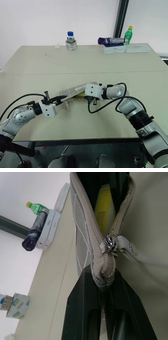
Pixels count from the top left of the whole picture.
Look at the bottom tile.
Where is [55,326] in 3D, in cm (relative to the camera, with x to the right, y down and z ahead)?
(-5.4, 13.3, 25.9)

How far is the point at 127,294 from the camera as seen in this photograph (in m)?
0.064

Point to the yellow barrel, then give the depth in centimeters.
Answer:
[105,205], 13.2 centimeters

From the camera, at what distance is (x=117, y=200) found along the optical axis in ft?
0.407

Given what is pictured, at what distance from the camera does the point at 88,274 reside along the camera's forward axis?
7.5 centimetres

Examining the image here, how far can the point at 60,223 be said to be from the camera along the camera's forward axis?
58.7cm

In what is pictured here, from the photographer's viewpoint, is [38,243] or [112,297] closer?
[112,297]

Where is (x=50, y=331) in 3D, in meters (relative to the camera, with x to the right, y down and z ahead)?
(-0.065, 0.149, 0.270)

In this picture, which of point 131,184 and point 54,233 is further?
point 54,233

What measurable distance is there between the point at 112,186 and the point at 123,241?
74 millimetres

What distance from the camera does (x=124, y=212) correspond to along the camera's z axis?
0.345 feet

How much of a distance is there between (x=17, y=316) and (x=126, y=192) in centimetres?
56.8

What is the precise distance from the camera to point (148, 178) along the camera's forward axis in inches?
6.77

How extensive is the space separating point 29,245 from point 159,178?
1.704 feet

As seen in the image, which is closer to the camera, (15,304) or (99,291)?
(99,291)

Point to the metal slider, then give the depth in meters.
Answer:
(109,244), 0.068 meters

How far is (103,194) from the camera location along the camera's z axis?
0.138m

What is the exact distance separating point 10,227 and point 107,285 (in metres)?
1.003

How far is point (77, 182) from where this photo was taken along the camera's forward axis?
0.117 meters
